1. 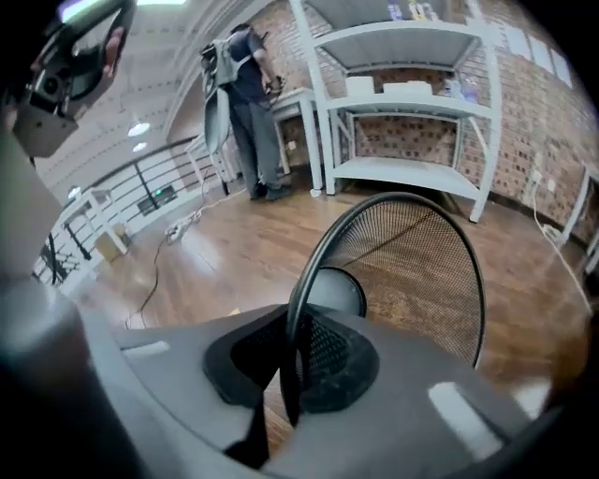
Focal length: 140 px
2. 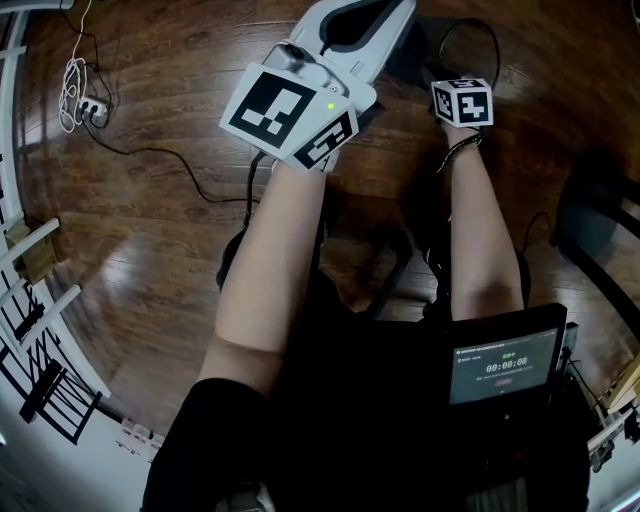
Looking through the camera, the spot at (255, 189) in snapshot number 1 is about 1124 millimetres away.
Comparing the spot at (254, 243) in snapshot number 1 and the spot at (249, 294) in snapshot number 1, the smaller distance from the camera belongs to the spot at (249, 294) in snapshot number 1.
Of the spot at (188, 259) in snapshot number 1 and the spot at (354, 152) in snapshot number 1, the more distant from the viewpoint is the spot at (354, 152) in snapshot number 1.
